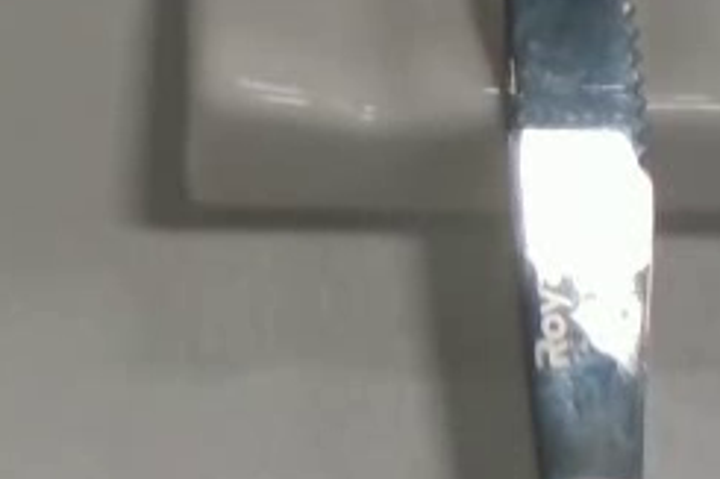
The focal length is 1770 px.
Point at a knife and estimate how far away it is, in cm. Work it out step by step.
Pixel: (574, 66)
Opposite edges: (520, 279), (652, 269)
Span in pixels = sqrt((652 - 520)**2 + (279 - 269)**2) = 132 px
Physical span ~ 1.6 cm
Depth = focal length * physical span / span in pixels = 1770 * 1.6 / 132 = 21.5 cm
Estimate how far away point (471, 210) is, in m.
0.24
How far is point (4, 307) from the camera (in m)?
0.23
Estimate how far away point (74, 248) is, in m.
0.23
